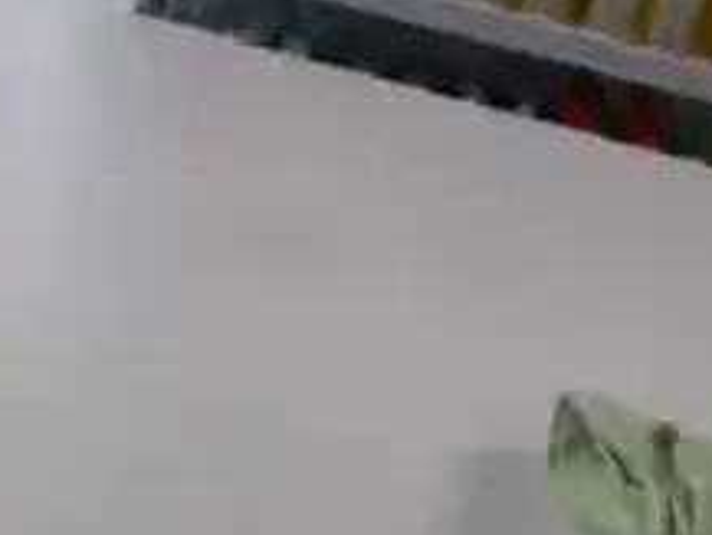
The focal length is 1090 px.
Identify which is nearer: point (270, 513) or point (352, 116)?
point (270, 513)

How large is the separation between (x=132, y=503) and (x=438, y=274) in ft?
0.511

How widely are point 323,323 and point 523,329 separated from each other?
0.210 feet

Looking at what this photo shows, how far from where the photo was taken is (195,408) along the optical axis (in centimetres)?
29.1

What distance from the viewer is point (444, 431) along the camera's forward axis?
294 millimetres

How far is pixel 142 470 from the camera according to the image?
0.868 feet

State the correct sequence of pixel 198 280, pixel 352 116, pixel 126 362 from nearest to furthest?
pixel 126 362, pixel 198 280, pixel 352 116

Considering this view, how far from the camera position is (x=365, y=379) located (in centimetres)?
31.2

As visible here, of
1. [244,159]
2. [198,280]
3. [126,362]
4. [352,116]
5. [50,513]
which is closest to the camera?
[50,513]

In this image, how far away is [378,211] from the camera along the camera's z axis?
421mm

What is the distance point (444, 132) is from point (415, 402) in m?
0.234

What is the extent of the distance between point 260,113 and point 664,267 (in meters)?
0.192

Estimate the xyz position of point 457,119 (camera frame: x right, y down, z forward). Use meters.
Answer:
(0.051, -0.071, 0.533)

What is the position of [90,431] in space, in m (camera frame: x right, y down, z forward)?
(-0.061, 0.039, 0.275)

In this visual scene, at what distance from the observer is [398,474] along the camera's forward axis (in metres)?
0.274

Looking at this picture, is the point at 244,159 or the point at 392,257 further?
the point at 244,159

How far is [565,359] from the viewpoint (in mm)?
337

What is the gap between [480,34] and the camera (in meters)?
1.237

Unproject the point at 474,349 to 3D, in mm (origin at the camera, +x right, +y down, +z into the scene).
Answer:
(37, 25, 335)

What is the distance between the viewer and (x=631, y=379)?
12.91 inches

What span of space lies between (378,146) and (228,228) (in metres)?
0.115

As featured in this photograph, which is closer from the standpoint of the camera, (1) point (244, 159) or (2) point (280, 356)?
(2) point (280, 356)

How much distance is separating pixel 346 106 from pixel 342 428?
0.861ft
